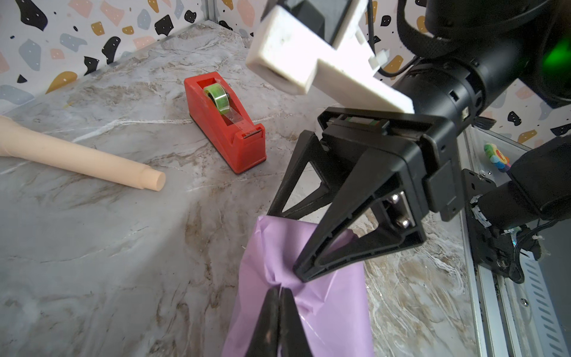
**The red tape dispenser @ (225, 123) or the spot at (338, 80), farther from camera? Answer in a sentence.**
Of the red tape dispenser @ (225, 123) and the spot at (338, 80), the one sitting further away is the red tape dispenser @ (225, 123).

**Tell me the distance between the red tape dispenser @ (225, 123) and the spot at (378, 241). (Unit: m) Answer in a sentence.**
The estimated distance from the spot at (378, 241) to the red tape dispenser @ (225, 123) is 0.248 m.

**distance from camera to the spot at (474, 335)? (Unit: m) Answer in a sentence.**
The camera is separated from the spot at (474, 335) by 0.258 m.

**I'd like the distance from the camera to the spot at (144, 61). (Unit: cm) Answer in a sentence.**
In camera coordinates, the spot at (144, 61) has a depth of 41.8 cm.

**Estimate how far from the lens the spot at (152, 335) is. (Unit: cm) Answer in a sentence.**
The spot at (152, 335) lies at roughly 19.8 cm from the camera.

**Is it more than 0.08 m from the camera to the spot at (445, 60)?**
Yep

